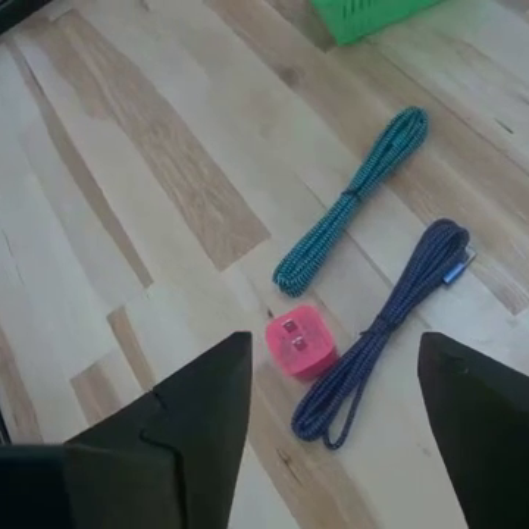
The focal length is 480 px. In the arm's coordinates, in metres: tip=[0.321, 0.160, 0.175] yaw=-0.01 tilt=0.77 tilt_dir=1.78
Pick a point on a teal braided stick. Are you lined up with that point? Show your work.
Teal braided stick: at (403, 137)
Where the gripper would land if lowered straight down: (377, 418)
Gap right in the picture: about 0.031 m
Gap up in the picture: about 0.193 m
Picture right, in the arm's axes = (cos(yaw), sin(yaw)) = (cos(-0.01), sin(-0.01)) = (1.000, -0.010)
Picture up, in the arm's axes = (-sin(yaw), cos(yaw)) = (0.010, 1.000)
Move = gap right * picture right + gap up * picture up = 0.031 * (1.000, -0.010) + 0.193 * (0.010, 1.000) = (0.033, 0.193) m
Target = tip + move = (0.321, 0.160) + (0.033, 0.193) = (0.354, 0.353) m
Distance to move = sqrt(0.033^2 + 0.193^2) = 0.196 m
Lined up (within 0.02 m)? 0.196 >= 0.02, so no
